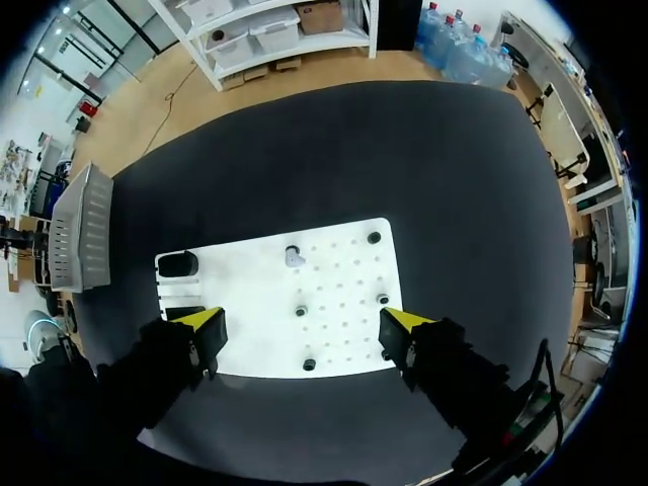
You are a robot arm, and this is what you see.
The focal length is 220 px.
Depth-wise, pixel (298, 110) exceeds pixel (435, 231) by 4.2 cm.
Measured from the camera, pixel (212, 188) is 24.4 cm away.
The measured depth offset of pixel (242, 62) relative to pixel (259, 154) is 79.3 cm.
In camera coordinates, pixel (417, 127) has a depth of 21.7 cm.
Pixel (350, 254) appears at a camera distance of 20.5 cm.
